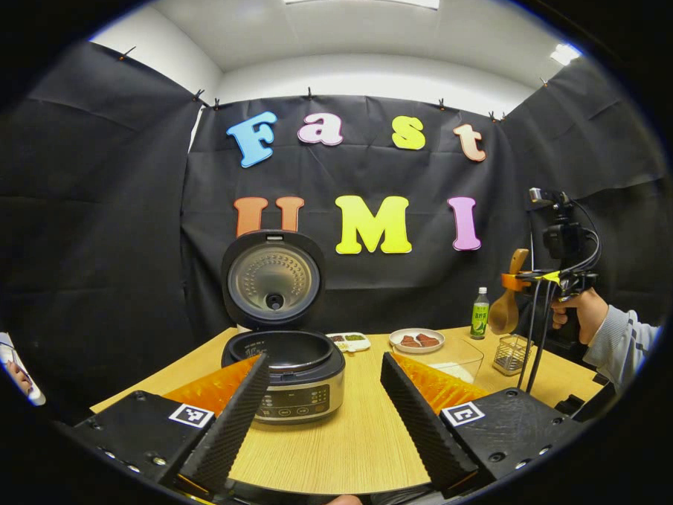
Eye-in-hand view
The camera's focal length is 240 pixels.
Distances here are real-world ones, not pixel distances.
| spatial distance the spot at (435, 229) to the spot at (285, 274) | 0.816m |
| spatial distance the spot at (336, 157) to the spot at (365, 88) | 0.606m |
| spatial distance the spot at (180, 155) to the spot at (170, 232) | 0.445m |
| the spot at (365, 88)-the spot at (180, 155) closer to camera | The spot at (180, 155) |
